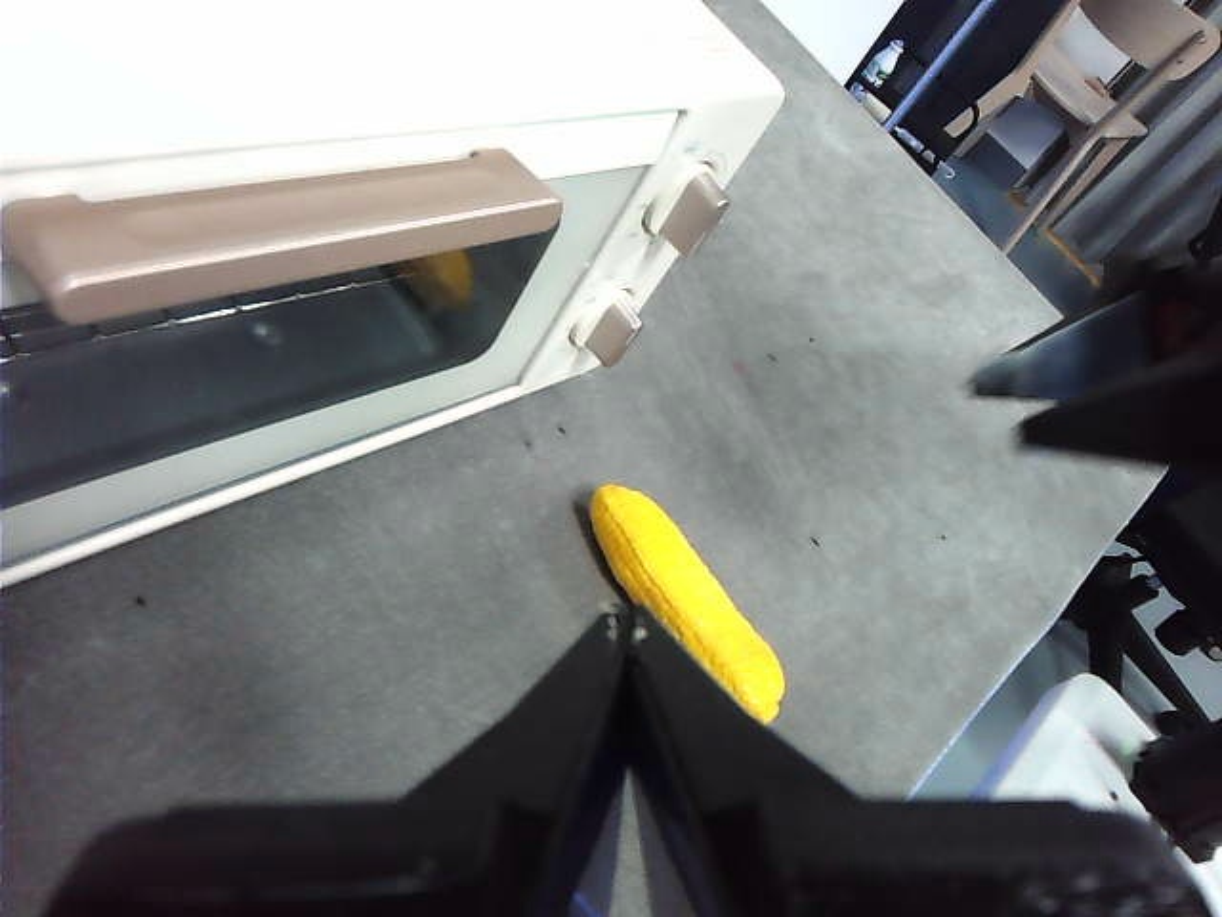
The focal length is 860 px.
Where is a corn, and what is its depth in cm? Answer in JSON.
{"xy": [686, 598], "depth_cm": 39.7}
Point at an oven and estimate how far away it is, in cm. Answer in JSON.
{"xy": [392, 123], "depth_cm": 22.1}
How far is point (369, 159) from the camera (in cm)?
22.3
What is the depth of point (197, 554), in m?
0.345
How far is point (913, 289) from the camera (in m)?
0.767
